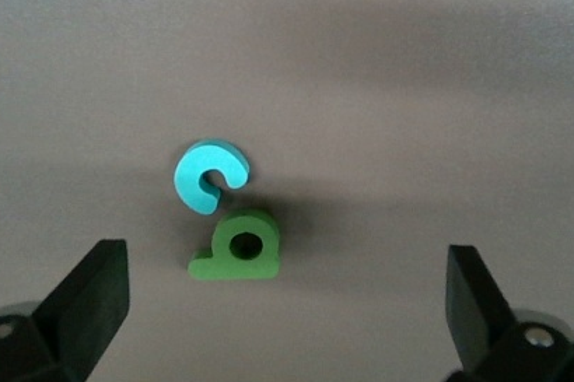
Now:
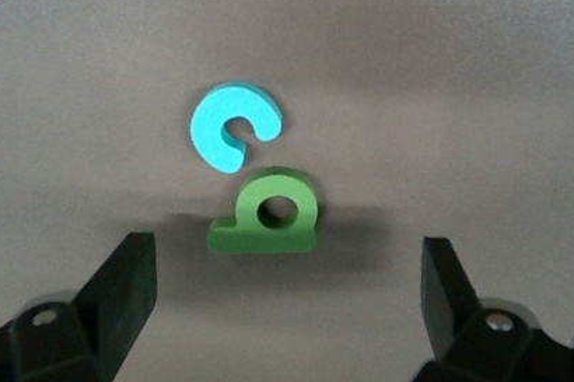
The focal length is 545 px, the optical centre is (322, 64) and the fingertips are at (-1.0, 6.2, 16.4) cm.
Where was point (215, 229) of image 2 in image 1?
[195, 260]
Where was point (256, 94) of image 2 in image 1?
[228, 151]
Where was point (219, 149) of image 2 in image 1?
[197, 195]
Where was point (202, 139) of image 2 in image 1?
[183, 186]
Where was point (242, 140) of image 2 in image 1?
[217, 186]
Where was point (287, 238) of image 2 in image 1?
[254, 267]
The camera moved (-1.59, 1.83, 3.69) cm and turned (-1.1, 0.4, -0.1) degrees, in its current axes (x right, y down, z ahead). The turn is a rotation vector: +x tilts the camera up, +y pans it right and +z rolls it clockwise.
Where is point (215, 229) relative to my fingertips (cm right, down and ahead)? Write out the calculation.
Match in image 1: (195, 260)
Lens distortion: small
Corrected for the turn = (195, 260) rotated by (1.1, -0.4, 0.1) degrees = (192, 248)
Shift in x = 192 − 215 = -23 px
Pixels from centre = 192 − 322 = -130 px
Depth = (focal length × move right − pixels from centre × move ahead) / shift = (545 × (-1.59) − (-130) × 3.69) / (-23) = (-866.55 − (-479.7)) / (-23) = -386.85 / (-23) = 16.8 cm
Right of the camera = (x − centre x) × depth / focal length = (215 − 322) × 16.8 / 545 = -3.3 cm
Down from the camera = (y − centre y) × depth / focal length = (229 − 64) × 16.8 / 545 = 5.1 cm
From the fingertips = (right, down, depth) − fingertips = (-3.3, 5.1, 16.8) − (-1.0, 6.2, 16.4) = (-2.3, -1.1, 0.4) cm
Between the fingers? maybe
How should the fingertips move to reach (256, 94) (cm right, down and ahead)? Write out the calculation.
Match in image 1: (228, 151)
Lens distortion: small
Corrected for the turn = (228, 151) rotated by (1.1, -0.4, 0.1) degrees = (224, 140)
Shift in y = 140 − 94 = 46 px
Pixels from centre = 140 − 64 = 76 px
Depth = (focal length × move down − pixels from centre × move ahead) / shift = (545 × 1.83 − 76 × 3.69) / 46 = (997.35 − 280.44) / 46 = 716.91 / 46 = 15.6 cm
Right of the camera = (x − centre x) × depth / focal length = (256 − 322) × 15.6 / 545 = -1.9 cm
Down from the camera = (y − centre y) × depth / focal length = (94 − 64) × 15.6 / 545 = 0.9 cm
From the fingertips = (right, down, depth) − fingertips = (-1.9, 0.9, 15.6) − (-1.0, 6.2, 16.4) = (-0.9, -5.3, -0.8) cm
Between the fingers? no
